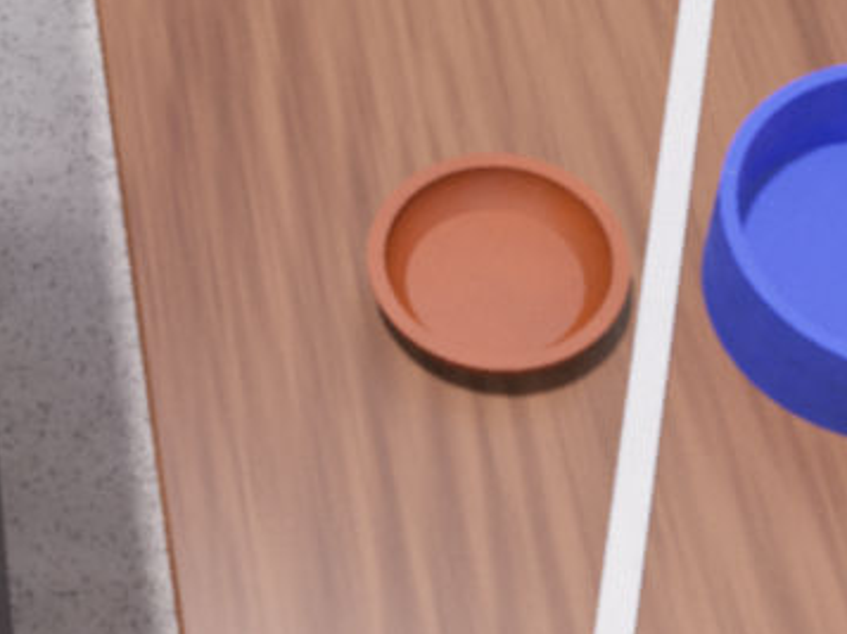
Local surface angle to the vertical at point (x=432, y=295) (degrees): 90
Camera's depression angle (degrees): 56
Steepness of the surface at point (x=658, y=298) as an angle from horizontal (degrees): 0
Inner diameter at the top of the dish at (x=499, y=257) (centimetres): 6
